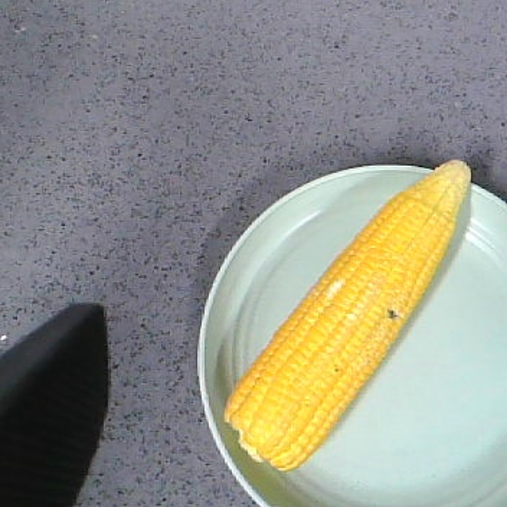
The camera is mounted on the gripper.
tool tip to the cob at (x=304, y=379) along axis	178 mm.
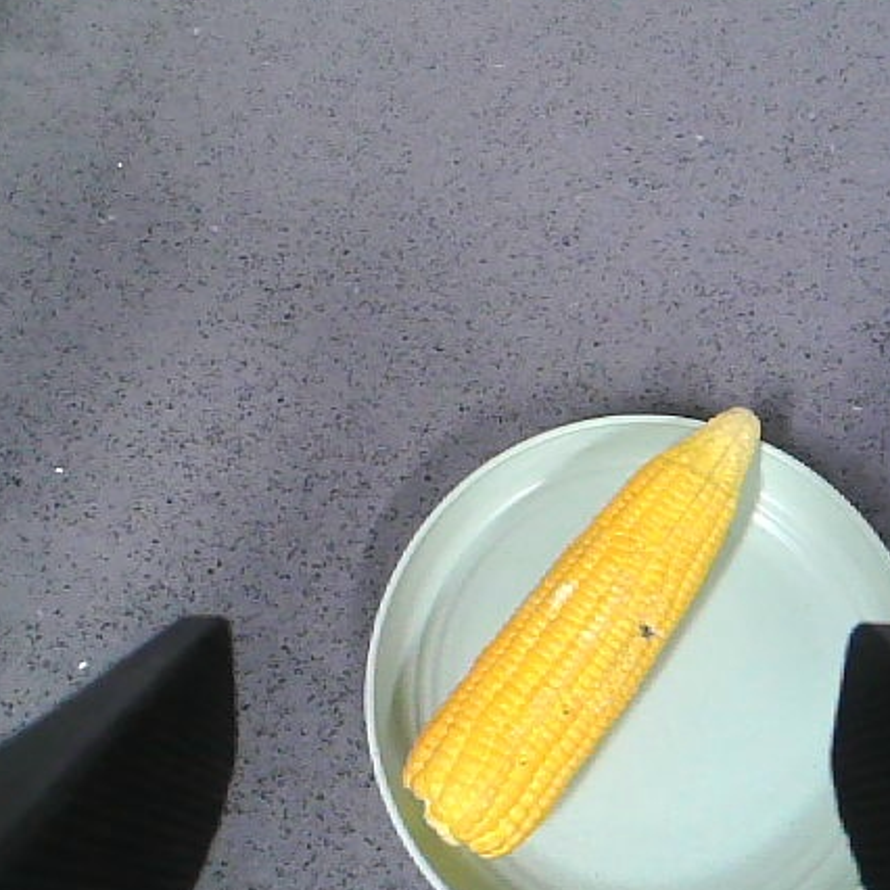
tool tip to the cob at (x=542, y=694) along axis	183 mm.
